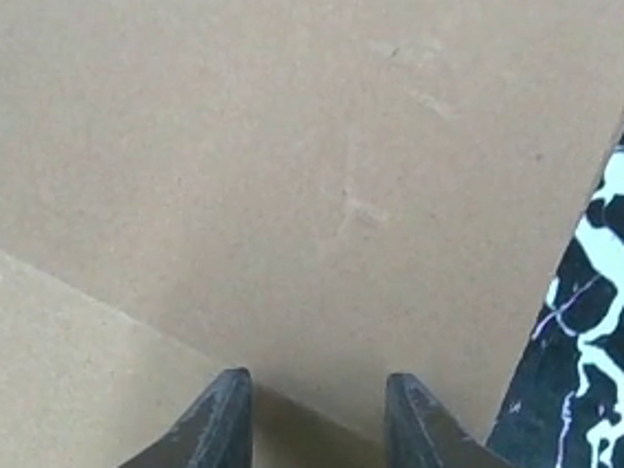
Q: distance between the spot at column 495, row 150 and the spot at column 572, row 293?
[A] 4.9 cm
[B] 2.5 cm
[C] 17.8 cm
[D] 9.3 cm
D
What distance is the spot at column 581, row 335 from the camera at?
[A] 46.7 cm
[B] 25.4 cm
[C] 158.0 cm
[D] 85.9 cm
B
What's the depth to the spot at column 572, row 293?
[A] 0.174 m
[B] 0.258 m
B
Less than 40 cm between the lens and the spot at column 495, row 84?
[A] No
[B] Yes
B
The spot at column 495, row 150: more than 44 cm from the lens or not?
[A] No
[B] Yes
A
